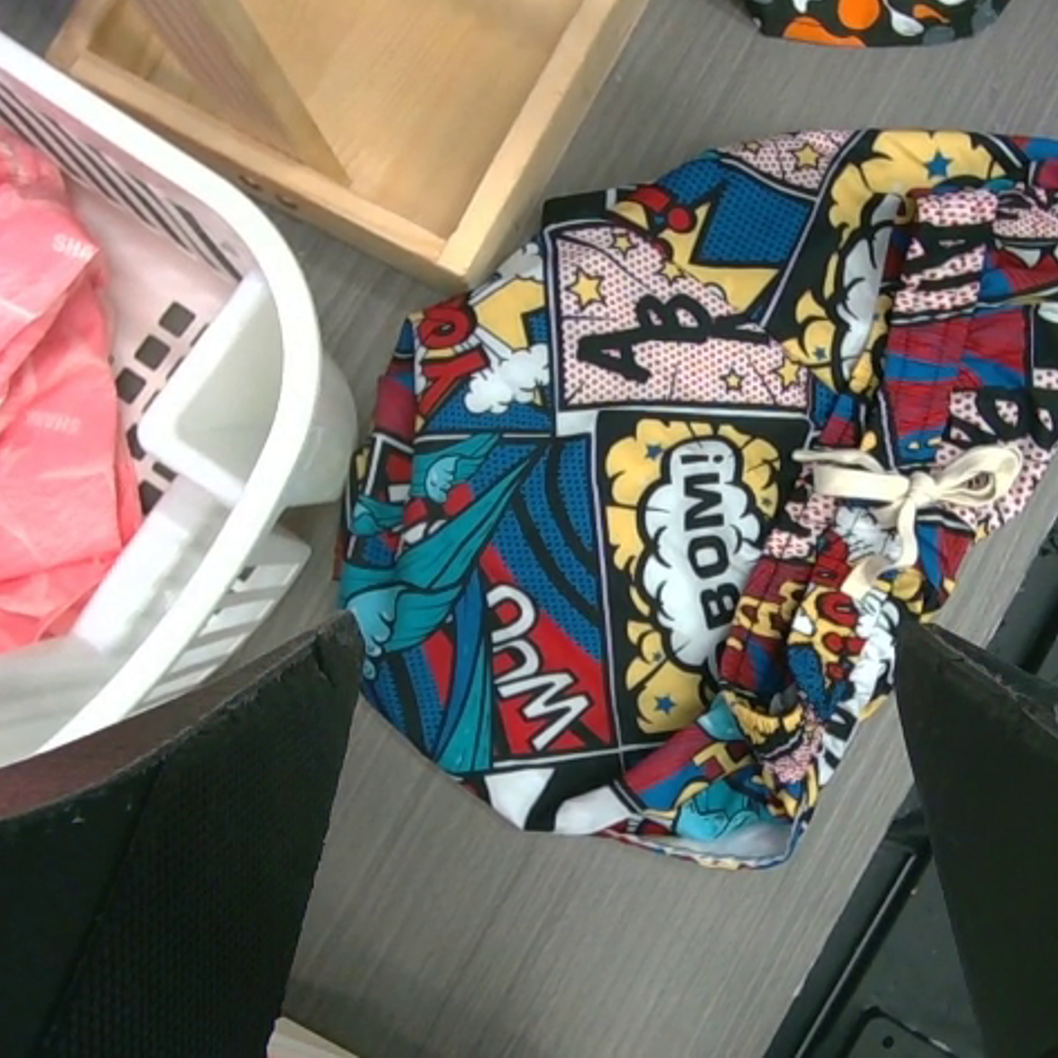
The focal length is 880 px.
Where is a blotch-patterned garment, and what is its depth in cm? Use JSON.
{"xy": [671, 465], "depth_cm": 45.9}
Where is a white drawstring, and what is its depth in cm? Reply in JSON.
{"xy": [980, 476], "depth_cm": 46.8}
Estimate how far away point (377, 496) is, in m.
0.44
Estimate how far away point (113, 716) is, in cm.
30.5
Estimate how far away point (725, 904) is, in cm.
47.0
